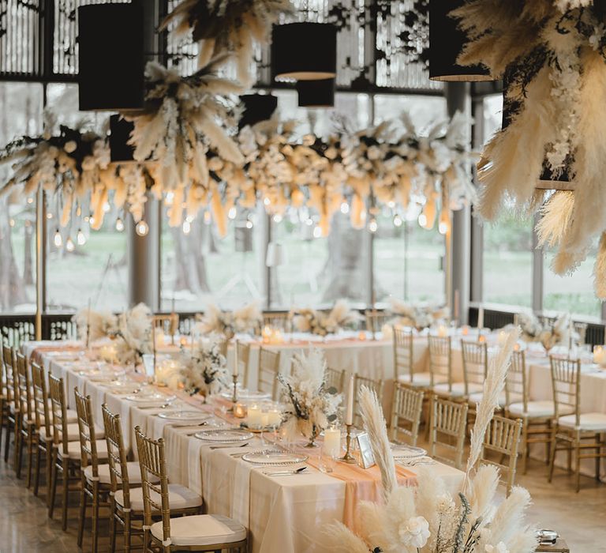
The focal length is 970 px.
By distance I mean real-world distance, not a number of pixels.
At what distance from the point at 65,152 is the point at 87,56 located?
3.68 metres

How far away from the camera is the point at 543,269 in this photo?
41.2 ft

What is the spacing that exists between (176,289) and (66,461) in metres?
6.34

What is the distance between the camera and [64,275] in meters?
12.2

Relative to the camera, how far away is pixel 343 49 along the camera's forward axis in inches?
502

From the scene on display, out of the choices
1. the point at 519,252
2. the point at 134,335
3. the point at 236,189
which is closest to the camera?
the point at 134,335

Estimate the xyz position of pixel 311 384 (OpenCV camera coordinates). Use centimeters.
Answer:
(4, 55, 497)

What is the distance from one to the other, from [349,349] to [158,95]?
4.74m

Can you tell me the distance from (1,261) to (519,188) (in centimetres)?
1161

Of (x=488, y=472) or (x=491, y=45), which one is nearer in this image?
(x=491, y=45)

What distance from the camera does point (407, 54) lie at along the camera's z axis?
12914 millimetres

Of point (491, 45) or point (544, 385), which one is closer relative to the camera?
point (491, 45)

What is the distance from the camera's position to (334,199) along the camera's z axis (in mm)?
10398

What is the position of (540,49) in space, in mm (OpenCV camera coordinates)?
(306, -292, 1253)

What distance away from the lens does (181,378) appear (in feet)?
21.1

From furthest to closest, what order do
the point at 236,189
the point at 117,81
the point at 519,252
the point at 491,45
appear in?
the point at 519,252 > the point at 236,189 > the point at 117,81 > the point at 491,45

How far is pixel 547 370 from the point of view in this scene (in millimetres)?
8602

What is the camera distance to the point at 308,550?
14.2 ft

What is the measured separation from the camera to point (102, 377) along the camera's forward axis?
302 inches

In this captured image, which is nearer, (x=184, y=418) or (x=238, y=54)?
(x=238, y=54)

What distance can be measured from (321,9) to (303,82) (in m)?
4.79

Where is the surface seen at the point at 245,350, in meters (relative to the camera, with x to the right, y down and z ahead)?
(-0.52, 0.67, 8.84)

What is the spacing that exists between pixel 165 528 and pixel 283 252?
7.89 meters
